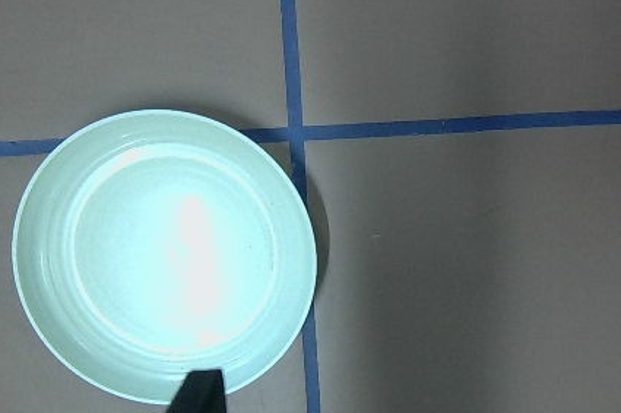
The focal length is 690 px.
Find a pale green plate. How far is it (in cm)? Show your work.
Location: (165, 251)
Edge pixels: (15, 280), (310, 229)
Size in pixels = sqrt((310 - 15)^2 + (280 - 229)^2) = 299 px
Actual size ≈ 19.5 cm
Depth = focal length * actual size / size in pixels = 690 * 19.5 / 299 = 45.0 cm
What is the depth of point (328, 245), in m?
0.473
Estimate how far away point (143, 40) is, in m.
0.443
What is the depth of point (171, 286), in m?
0.469
